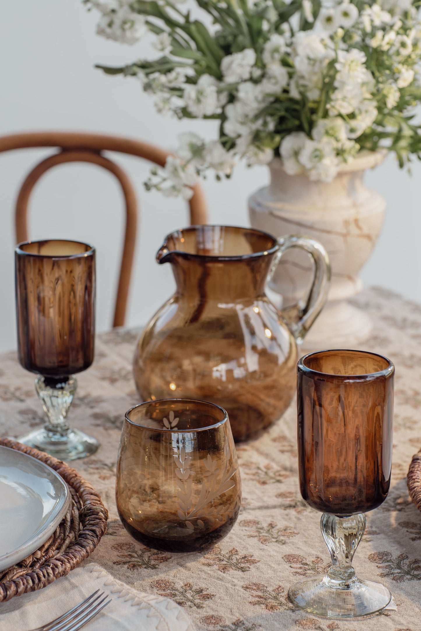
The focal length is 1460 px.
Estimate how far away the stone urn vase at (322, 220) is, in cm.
163.1
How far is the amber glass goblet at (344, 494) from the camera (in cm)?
108.9
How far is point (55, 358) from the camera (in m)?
1.326
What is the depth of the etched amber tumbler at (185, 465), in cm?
113.4
